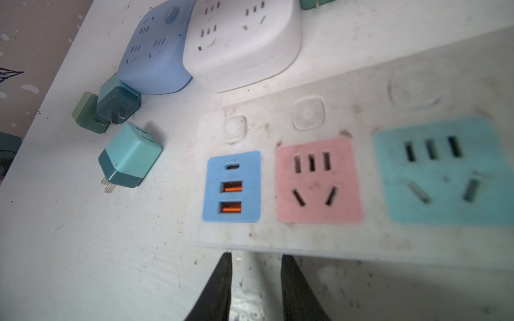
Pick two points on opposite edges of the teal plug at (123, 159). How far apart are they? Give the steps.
Actual size: about 4.3 cm
Edge pixels: (106, 146), (144, 176)
Size in the image = sqrt((144 - 106)^2 + (176 - 146)^2) = 48 px
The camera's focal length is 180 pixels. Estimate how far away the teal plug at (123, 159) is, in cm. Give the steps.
Depth = focal length * actual size / size in the image = 180 * 4.3 / 48 = 16.1 cm
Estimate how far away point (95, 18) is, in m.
0.425
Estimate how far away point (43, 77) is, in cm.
46.0
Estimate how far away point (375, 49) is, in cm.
11.5
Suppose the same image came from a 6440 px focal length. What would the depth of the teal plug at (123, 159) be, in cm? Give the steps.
Depth = focal length * actual size / size in the image = 6440 * 4.3 / 48 = 576.9 cm
